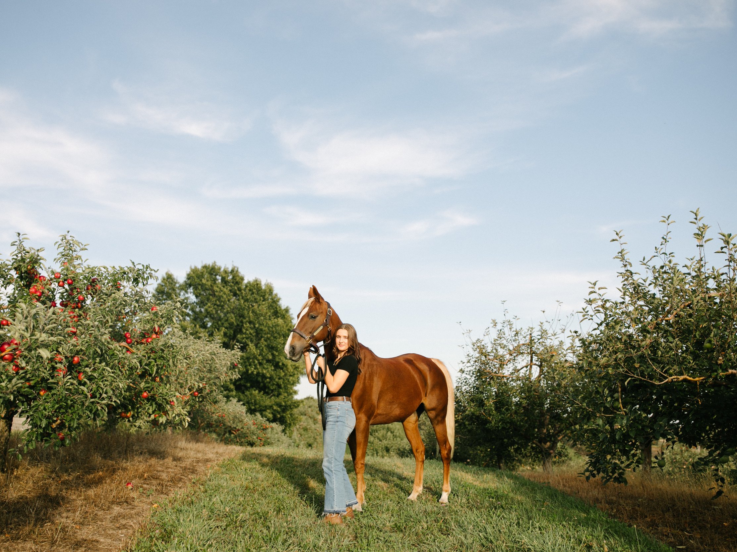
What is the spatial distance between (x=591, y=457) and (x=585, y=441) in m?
2.65

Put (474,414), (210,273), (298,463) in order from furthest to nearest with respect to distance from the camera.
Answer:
(210,273)
(474,414)
(298,463)

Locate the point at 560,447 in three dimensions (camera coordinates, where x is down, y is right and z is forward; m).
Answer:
(6.69, 7.44, 18.35)

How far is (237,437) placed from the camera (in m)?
21.6

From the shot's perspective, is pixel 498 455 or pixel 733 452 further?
pixel 498 455

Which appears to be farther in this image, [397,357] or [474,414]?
[474,414]

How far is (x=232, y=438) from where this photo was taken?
70.8ft

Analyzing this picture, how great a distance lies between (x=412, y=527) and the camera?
20.8 feet

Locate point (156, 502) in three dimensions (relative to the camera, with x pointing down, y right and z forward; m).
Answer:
(3.51, -3.27, 7.04)

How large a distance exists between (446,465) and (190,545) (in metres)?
4.57

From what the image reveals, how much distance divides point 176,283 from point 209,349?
79.6 feet

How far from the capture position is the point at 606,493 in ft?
32.9

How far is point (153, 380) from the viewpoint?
314 inches

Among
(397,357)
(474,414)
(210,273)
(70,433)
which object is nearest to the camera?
(70,433)

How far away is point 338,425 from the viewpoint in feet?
21.3

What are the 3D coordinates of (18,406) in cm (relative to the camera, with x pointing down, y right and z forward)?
(174, -466, 600)

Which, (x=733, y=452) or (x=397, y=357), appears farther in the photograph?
(x=397, y=357)

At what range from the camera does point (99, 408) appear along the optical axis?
605 cm

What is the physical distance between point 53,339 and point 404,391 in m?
5.32

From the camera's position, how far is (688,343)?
21.4 feet

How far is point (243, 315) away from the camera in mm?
35605

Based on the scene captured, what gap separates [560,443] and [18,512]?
1800cm

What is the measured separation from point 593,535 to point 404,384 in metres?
3.37
